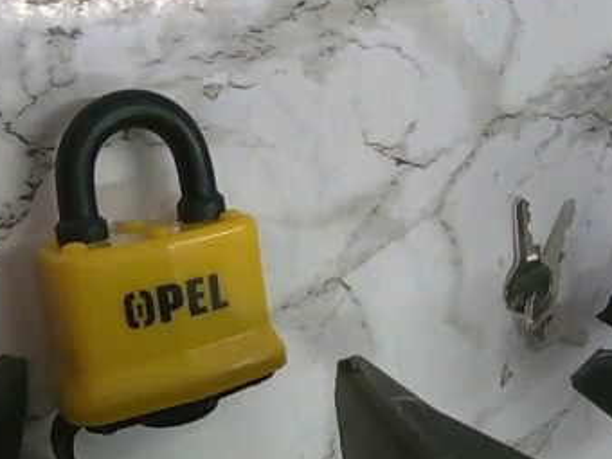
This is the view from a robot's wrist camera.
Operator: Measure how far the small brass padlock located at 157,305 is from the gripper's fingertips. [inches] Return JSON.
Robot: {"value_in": 0.8}
